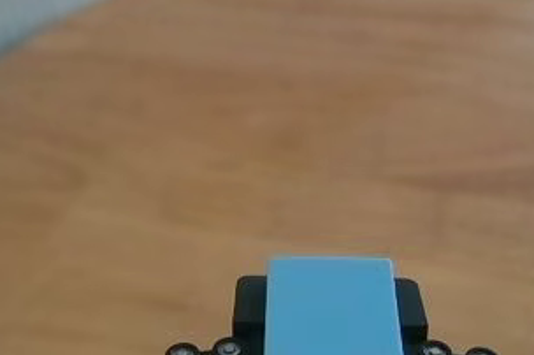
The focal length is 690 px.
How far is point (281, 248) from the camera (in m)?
0.29
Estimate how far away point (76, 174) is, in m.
0.34
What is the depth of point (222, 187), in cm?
32.7
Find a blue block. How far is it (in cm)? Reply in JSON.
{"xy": [332, 326], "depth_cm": 14.7}
